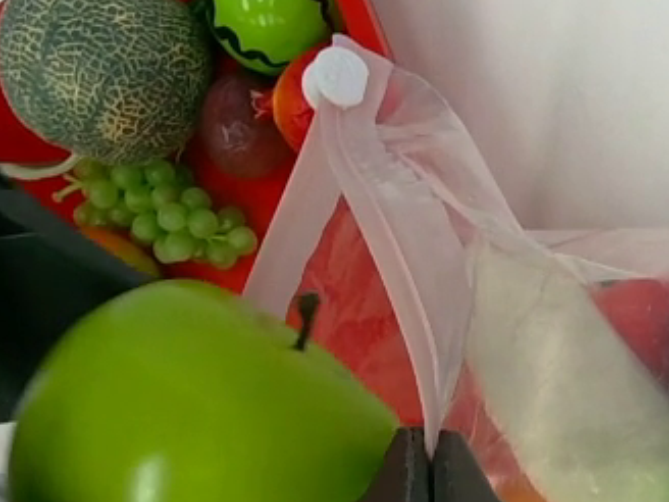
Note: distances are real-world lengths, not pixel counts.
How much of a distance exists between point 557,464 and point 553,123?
0.242 meters

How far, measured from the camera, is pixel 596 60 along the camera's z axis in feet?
1.416

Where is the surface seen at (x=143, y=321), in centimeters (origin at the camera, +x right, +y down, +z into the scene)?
(-3.6, 1.4, 15.6)

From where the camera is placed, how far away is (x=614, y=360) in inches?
10.11

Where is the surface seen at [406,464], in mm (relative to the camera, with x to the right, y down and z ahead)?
(11, 33, 121)

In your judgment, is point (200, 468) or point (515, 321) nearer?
point (200, 468)

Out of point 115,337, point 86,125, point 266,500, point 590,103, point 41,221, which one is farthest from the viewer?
point 86,125

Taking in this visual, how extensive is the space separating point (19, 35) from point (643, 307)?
364 millimetres

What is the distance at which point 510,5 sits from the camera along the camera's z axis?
1.528ft

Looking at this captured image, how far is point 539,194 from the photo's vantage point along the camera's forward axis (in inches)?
17.12

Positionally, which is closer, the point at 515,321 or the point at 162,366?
the point at 162,366

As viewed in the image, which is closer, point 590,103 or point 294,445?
point 294,445

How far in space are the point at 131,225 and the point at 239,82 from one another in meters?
0.127

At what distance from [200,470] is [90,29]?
1.251ft

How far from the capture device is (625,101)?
0.419 metres

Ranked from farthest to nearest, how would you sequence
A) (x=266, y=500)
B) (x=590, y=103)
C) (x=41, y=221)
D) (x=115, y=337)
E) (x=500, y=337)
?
(x=590, y=103)
(x=500, y=337)
(x=41, y=221)
(x=115, y=337)
(x=266, y=500)

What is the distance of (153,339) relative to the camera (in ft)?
0.495

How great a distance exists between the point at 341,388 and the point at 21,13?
0.389 meters

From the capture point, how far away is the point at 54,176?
572 mm

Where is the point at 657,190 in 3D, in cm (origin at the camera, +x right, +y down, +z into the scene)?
(16.6, -3.2, 40.0)

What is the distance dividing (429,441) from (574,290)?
0.154m

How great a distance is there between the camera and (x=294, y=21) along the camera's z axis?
46.3 centimetres

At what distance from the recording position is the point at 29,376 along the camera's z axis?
194mm
